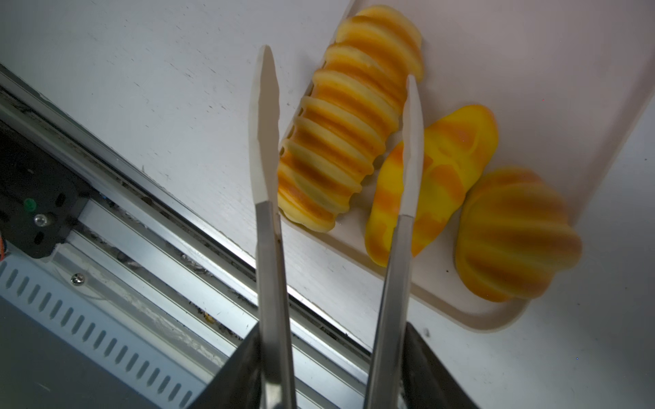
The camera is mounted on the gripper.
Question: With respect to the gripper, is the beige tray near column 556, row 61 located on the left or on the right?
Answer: right

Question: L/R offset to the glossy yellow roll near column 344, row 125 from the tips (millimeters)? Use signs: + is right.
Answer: +8

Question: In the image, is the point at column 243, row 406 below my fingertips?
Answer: Yep

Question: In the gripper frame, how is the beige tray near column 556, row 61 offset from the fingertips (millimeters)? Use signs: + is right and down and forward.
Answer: +174, -100, +143

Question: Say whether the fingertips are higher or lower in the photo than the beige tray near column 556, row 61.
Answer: Lower

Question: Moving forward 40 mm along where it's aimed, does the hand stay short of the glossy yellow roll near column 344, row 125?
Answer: Yep

